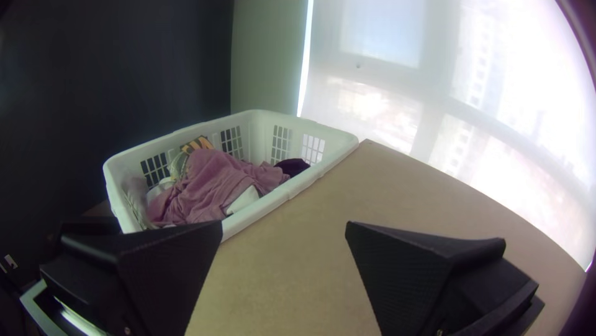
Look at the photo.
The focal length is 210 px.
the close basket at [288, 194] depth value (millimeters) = 323
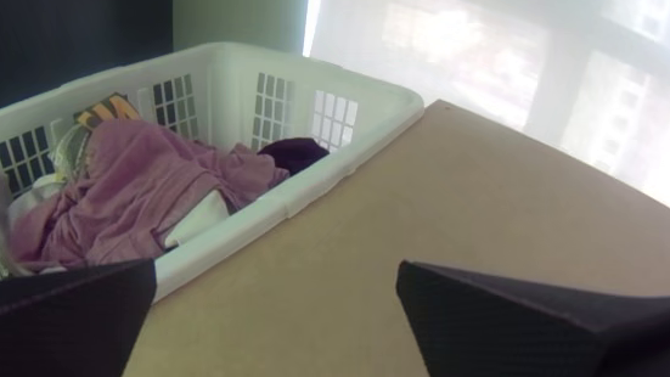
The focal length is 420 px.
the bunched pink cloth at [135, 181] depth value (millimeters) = 379
